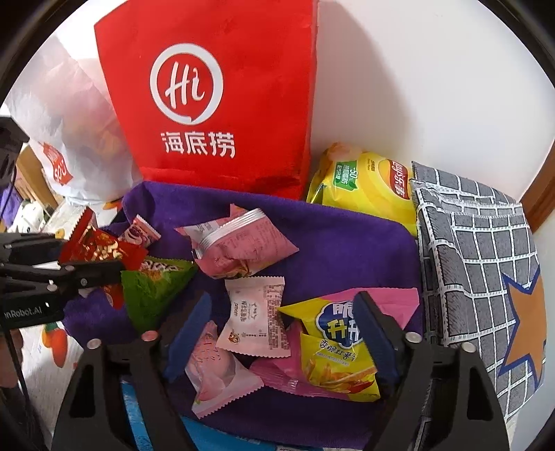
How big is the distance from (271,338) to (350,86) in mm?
276

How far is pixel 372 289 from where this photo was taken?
5.38 inches

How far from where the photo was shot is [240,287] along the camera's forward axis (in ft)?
0.583

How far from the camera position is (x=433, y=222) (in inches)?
6.38

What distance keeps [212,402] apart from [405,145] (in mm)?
348

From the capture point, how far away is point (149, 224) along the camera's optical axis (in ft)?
0.711

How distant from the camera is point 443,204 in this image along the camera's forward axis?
7.86 inches

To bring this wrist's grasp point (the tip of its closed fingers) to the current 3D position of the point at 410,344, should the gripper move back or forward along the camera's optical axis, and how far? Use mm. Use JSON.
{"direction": "back", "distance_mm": 66}

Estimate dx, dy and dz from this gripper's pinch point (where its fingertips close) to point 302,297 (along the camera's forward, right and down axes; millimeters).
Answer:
(54, 17, 17)

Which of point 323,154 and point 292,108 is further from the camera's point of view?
point 323,154

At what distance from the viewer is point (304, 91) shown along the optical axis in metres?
0.127

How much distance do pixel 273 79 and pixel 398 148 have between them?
0.210 meters

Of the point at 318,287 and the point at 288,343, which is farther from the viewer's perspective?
the point at 318,287

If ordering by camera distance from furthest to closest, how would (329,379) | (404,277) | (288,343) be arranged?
(404,277) > (288,343) > (329,379)

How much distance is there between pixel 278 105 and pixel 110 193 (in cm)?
28.7

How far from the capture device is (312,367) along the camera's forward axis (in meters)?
0.110

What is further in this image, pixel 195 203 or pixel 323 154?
pixel 323 154

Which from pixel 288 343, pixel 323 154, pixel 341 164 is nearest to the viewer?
pixel 288 343

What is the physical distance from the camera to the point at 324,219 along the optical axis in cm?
21.1

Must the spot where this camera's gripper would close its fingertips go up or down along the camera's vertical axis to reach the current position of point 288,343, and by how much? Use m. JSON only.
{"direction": "down", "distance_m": 0.040}

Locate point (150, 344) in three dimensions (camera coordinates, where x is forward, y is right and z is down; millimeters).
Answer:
(63, -51, 41)

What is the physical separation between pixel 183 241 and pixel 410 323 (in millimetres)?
232

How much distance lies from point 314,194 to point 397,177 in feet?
0.367

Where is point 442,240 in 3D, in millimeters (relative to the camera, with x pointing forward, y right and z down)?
(151, 143, 4)

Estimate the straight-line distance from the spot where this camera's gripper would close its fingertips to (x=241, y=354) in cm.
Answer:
6.1

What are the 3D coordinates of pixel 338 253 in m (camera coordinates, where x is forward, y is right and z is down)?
(0.206, 0.056, 0.016)

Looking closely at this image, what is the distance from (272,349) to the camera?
0.449 feet
